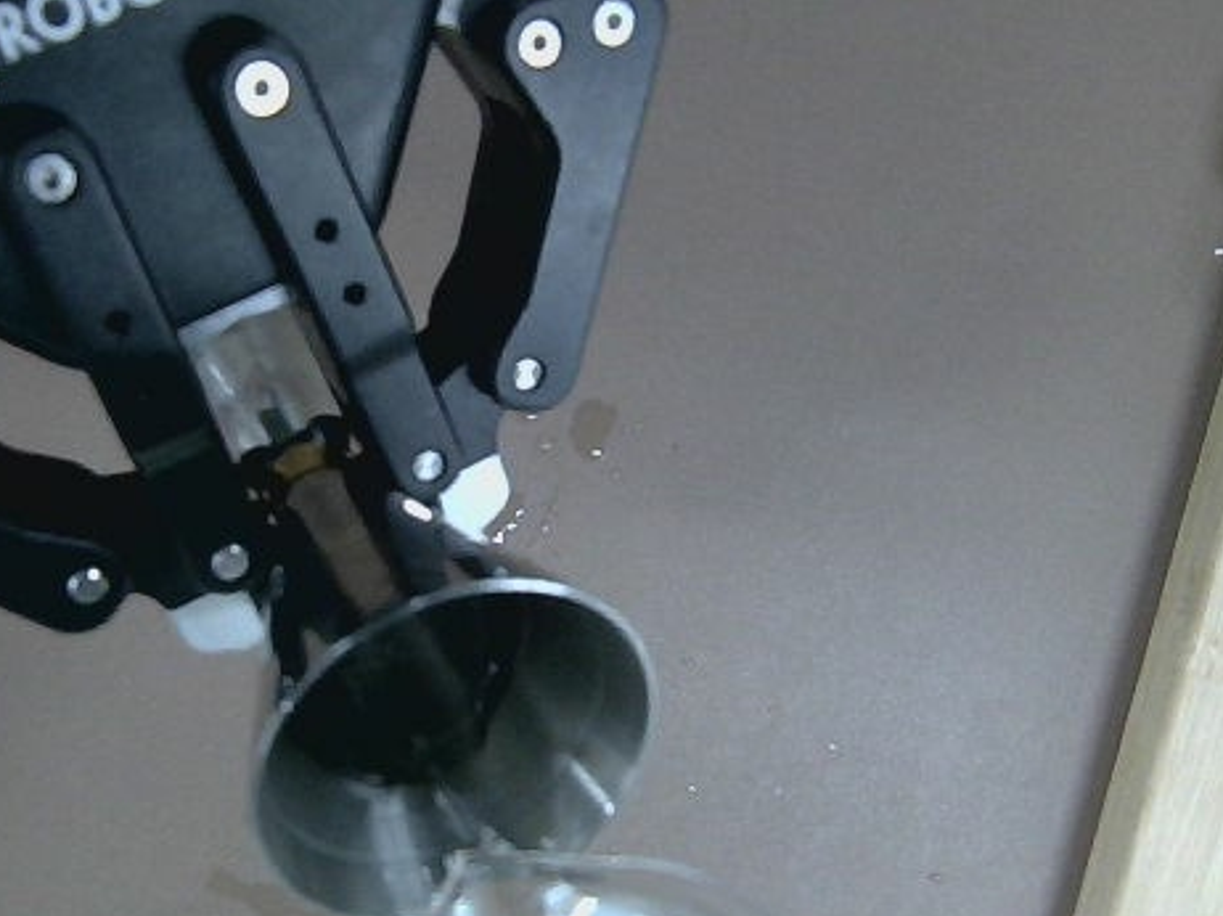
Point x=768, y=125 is 0.0cm above the table.
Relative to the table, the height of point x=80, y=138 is 16.8cm.
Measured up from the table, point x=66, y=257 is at 16.4cm.
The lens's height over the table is 31.6cm.
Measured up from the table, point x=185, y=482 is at 15.3cm.
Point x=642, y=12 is 16.1cm above the table.
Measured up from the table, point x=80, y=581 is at 15.1cm.
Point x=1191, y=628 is 1.6cm above the table.
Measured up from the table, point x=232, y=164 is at 16.3cm.
